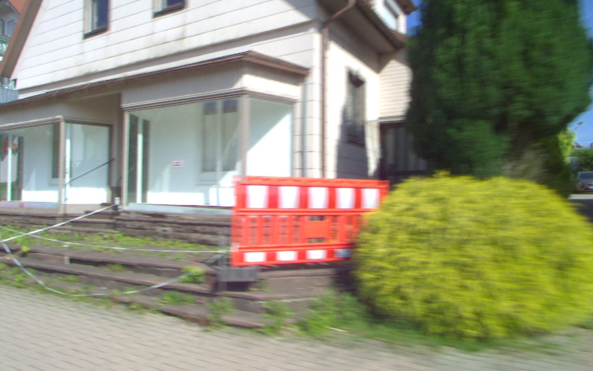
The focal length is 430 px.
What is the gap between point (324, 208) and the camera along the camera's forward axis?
535 cm

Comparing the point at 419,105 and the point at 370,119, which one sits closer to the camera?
the point at 419,105

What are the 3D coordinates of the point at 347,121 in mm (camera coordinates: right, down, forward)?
(1037, -1253, 8941)

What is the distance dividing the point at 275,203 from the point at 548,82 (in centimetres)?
356

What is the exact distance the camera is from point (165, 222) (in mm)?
7607

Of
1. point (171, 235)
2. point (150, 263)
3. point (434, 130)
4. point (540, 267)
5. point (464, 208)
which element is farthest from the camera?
point (171, 235)

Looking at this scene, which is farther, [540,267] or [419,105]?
[419,105]

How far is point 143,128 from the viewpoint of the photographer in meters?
9.15

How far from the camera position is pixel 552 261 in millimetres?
3958

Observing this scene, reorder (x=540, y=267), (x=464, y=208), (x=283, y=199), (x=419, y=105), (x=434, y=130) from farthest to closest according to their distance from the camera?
(x=419, y=105) → (x=434, y=130) → (x=283, y=199) → (x=464, y=208) → (x=540, y=267)

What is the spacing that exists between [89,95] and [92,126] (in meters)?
1.32

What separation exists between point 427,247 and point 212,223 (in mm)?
3851

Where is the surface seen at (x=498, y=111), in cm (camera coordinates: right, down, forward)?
(252, -89, 564)

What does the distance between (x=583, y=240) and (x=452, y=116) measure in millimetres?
2341

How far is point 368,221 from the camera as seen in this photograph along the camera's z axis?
505 cm

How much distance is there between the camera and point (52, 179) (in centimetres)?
1126

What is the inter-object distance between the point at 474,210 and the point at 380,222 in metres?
0.97

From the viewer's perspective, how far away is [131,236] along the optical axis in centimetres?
802

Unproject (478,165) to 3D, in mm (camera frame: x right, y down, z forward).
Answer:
(2337, -251, 5782)

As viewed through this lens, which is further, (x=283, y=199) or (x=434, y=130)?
(x=434, y=130)

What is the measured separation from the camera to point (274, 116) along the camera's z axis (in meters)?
7.91

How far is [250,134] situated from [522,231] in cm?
517

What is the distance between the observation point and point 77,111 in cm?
958
